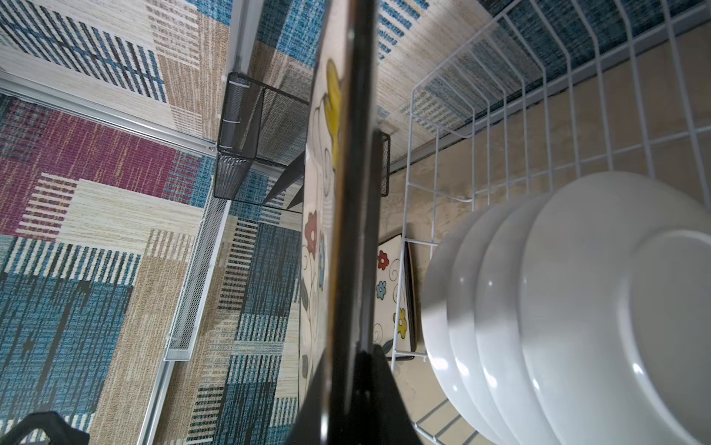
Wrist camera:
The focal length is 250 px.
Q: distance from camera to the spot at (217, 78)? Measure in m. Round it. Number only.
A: 0.46
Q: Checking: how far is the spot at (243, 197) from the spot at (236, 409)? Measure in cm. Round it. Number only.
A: 56
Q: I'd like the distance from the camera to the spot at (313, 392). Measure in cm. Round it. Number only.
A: 6
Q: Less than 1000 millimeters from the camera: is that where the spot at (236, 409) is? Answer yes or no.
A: Yes.
